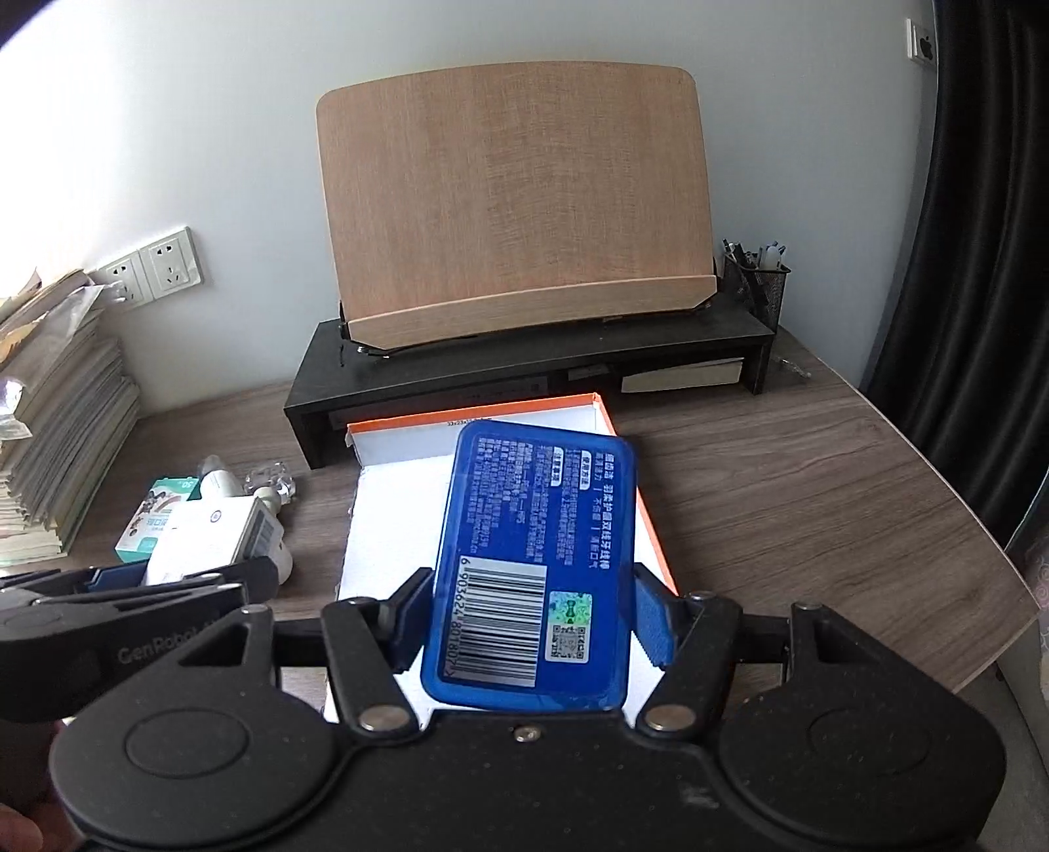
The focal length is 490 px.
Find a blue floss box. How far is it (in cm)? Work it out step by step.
Position in the image: (533, 593)
Edge pixels: (438, 557), (632, 583)
Size in pixels = sqrt((632 - 438)**2 + (583 - 557)**2) = 196 px
Actual size ~ 5.1 cm
Depth = focal length * actual size / size in pixels = 490 * 5.1 / 196 = 12.8 cm
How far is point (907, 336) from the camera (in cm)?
65.7
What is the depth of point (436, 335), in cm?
46.0
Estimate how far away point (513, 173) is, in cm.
41.5
